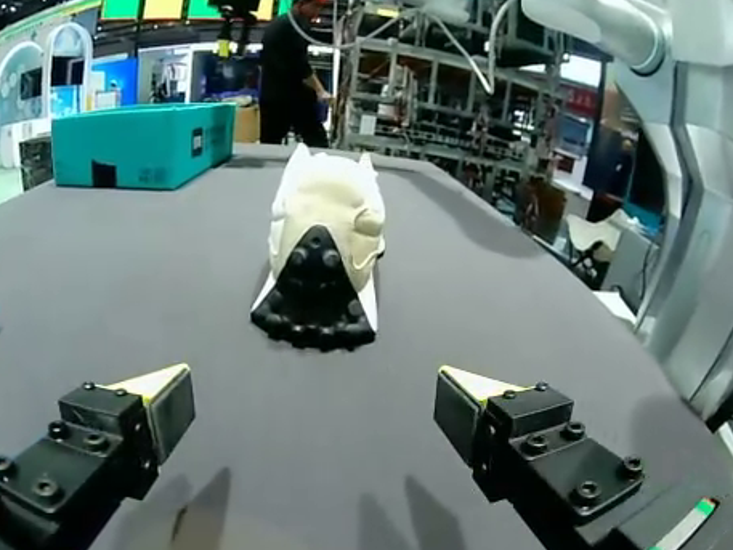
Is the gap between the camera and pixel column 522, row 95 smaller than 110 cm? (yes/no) No.
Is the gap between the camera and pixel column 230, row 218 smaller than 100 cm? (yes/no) Yes.
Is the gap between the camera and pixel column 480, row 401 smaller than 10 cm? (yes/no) Yes.
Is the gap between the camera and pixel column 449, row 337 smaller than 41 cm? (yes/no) Yes.
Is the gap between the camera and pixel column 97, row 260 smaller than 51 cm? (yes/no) Yes.
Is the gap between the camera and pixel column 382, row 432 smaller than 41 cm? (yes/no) Yes.
